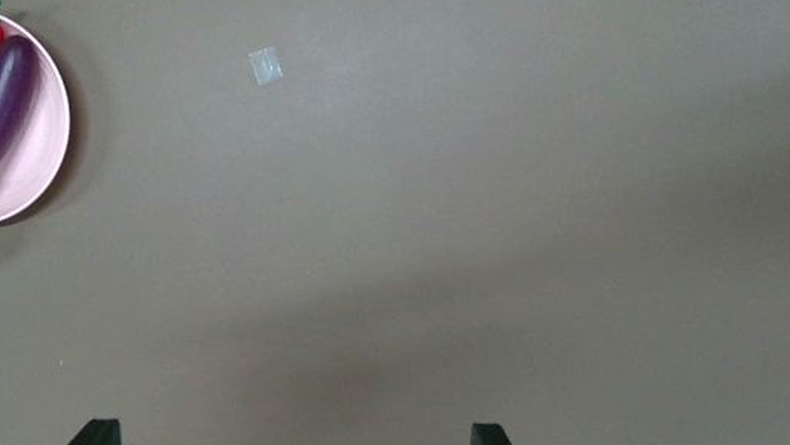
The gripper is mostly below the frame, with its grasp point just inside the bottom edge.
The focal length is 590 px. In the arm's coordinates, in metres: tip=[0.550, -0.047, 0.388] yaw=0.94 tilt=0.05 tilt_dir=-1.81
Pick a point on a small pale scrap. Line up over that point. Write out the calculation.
Small pale scrap: pixel (265, 61)
Where the gripper would land: (344, 231)
Gap right in the image ≈ -0.071 m
Gap up in the image ≈ 0.159 m
Image right, in the arm's axes = (cos(yaw), sin(yaw)) = (cos(0.94), sin(0.94)) = (0.590, 0.808)
Image up, in the arm's axes = (-sin(yaw), cos(yaw)) = (-0.808, 0.590)
Move = gap right * image right + gap up * image up = -0.071 * (0.590, 0.808) + 0.159 * (-0.808, 0.590) = (-0.170, 0.036) m
Target = tip + move = (0.550, -0.047) + (-0.170, 0.036) = (0.380, -0.011) m
Distance to move = sqrt((-0.170)^2 + 0.036^2) = 0.174 m
Lined up to begin with (within 0.02 m)? 0.174 >= 0.02, so no
